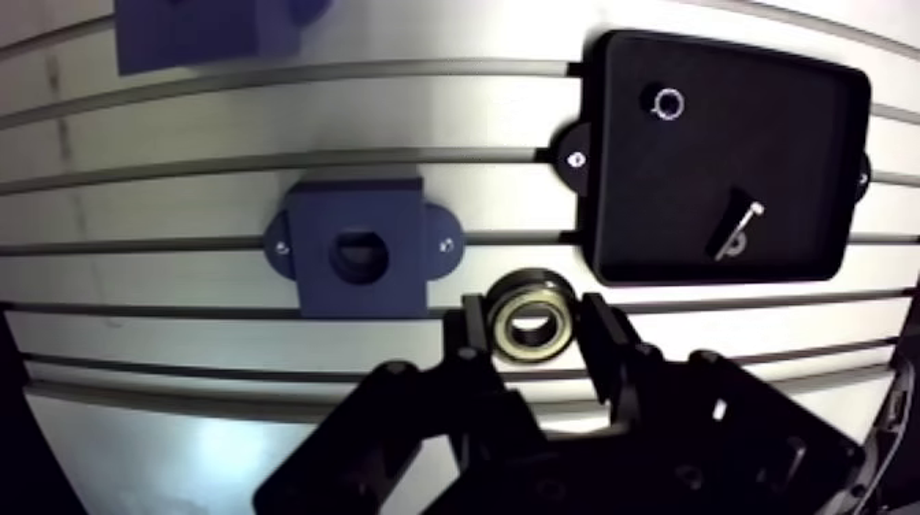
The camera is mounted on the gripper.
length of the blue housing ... 118 mm
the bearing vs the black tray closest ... the bearing
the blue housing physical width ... 83 mm
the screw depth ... 289 mm
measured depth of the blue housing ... 287 mm
